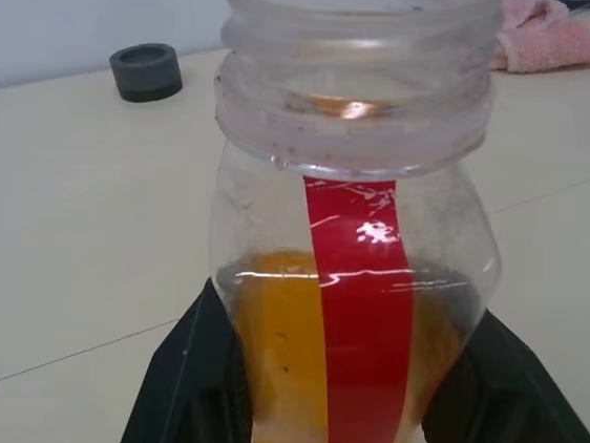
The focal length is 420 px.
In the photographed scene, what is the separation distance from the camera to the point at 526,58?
1.294 ft

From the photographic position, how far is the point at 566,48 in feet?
1.308

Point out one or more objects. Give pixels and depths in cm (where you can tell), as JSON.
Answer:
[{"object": "cream table", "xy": [70, 241]}, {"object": "pink cloth", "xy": [547, 33], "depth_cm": 40.8}, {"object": "dark round cap", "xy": [148, 71], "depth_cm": 38.2}, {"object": "drink", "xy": [280, 367], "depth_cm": 6.3}, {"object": "bottle", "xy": [358, 262]}, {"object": "red strip", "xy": [362, 325], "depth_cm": 5.8}]

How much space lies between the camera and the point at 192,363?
61mm

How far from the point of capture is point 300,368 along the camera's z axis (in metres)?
0.062

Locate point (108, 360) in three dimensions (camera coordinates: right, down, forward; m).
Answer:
(-0.087, 0.065, 0.191)

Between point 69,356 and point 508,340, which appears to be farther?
point 69,356

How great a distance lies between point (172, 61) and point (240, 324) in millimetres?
383

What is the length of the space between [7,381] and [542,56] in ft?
1.569

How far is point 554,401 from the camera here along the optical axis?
62mm

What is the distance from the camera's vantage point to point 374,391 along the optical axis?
62 millimetres

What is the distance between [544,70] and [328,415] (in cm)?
45.8

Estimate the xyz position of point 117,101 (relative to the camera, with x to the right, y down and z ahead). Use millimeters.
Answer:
(-171, -116, 401)

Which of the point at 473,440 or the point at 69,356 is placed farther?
the point at 69,356

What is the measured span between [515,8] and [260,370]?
51.4 centimetres

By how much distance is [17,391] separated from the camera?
181mm

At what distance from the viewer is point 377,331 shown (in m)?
0.059
